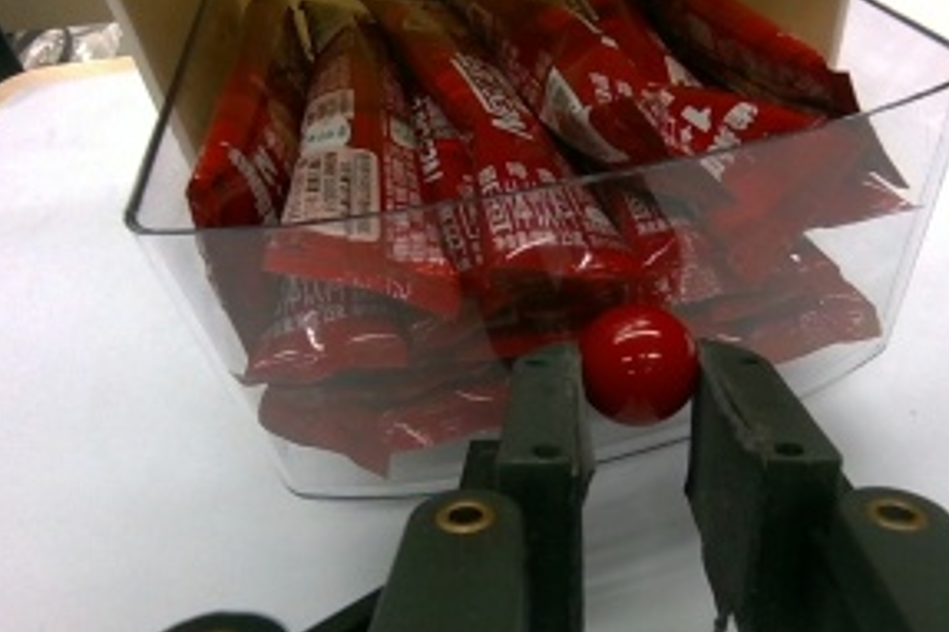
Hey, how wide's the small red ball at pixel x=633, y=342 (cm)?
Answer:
Something like 1.5 centimetres.
